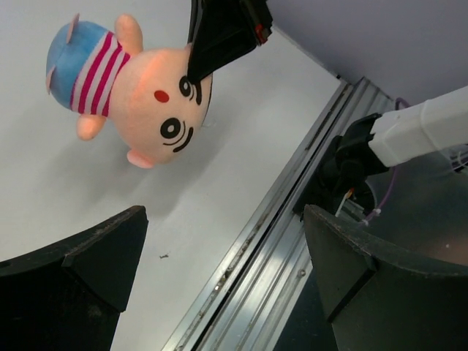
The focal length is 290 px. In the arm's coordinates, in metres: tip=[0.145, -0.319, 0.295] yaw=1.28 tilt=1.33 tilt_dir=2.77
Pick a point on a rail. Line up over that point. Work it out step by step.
Rail: pixel (256, 248)
Where the gripper would land: (171, 272)
Error right in the image ≈ 0.127 m
Error up in the image ≈ 0.039 m
Image right, in the arm's axes = (cos(yaw), sin(yaw)) = (cos(1.28), sin(1.28)) = (0.287, 0.958)
Image up, in the arm's axes = (-sin(yaw), cos(yaw)) = (-0.958, 0.287)
Move = error right × image right + error up × image up = 0.127 × (0.287, 0.958) + 0.039 × (-0.958, 0.287) = (-0.001, 0.133) m
Goal = tip + move = (0.145, -0.319) + (-0.001, 0.133) = (0.144, -0.186) m
Distance to move = √((-0.001)² + 0.133²) = 0.133 m
Lined up before moving (within 0.02 m)? 0.133 ≥ 0.02, so no
